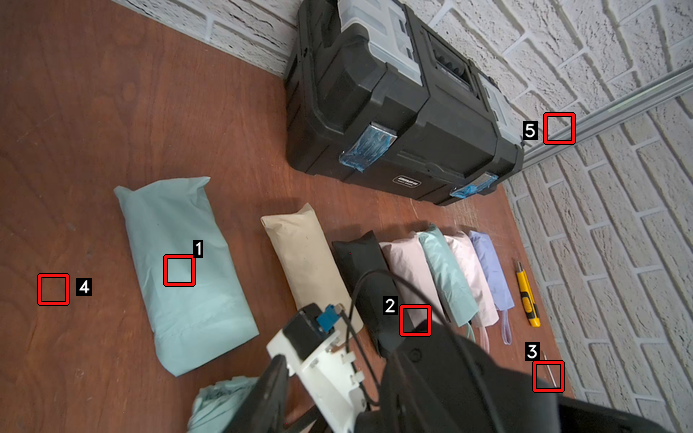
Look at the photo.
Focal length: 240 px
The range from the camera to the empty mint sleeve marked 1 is 9.1 inches.
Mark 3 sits 23.2 inches from the camera.
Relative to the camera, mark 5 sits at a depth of 28.0 inches.
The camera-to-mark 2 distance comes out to 14.8 inches.
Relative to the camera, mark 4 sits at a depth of 8.0 inches.
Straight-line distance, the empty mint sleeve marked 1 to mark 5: 38.4 inches.
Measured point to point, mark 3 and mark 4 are 35.1 inches apart.
